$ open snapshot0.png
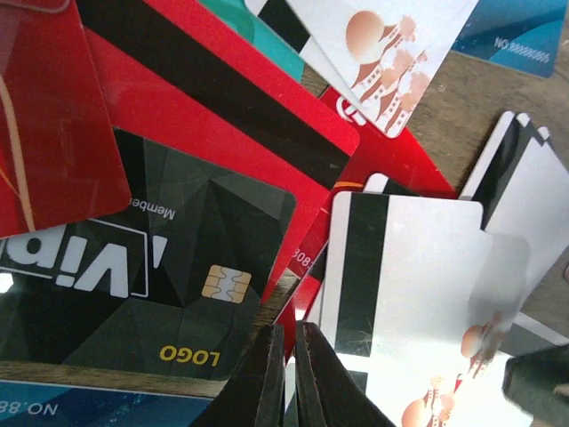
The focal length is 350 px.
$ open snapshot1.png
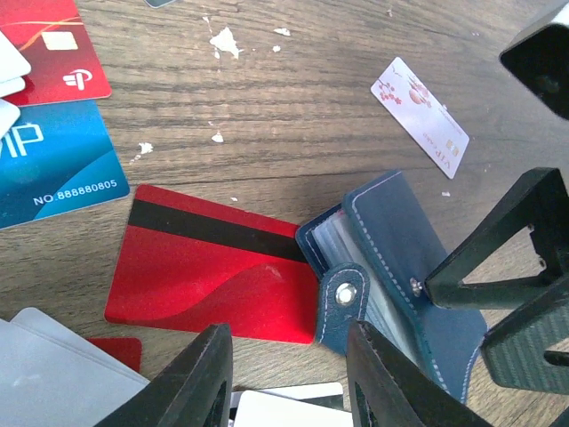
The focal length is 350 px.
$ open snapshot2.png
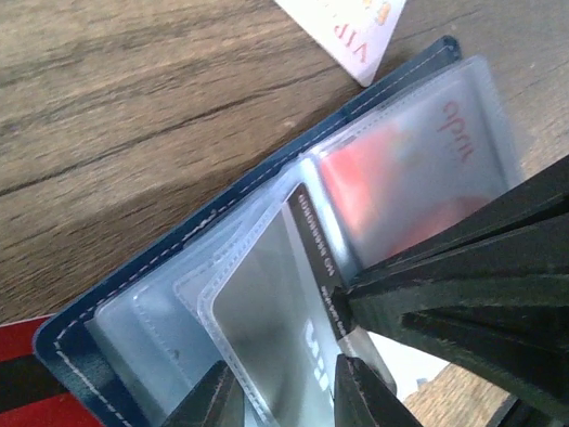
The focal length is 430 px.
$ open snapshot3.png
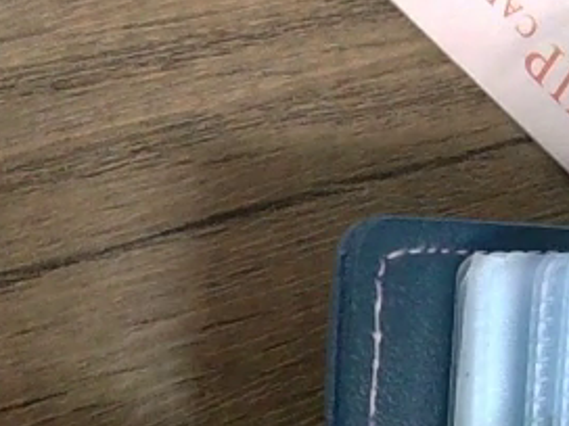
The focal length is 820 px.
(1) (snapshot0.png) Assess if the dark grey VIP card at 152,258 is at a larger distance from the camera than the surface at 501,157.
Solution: Nope.
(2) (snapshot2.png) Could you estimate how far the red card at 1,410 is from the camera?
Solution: Approximately 87 mm.
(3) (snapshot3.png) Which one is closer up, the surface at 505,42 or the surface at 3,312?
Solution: The surface at 3,312.
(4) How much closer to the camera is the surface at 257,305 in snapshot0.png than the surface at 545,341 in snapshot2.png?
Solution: 21 mm.
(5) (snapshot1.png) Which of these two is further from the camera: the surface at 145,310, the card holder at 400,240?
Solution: The card holder at 400,240.
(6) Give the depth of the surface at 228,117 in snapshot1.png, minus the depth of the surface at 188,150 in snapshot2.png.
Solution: 60 mm.
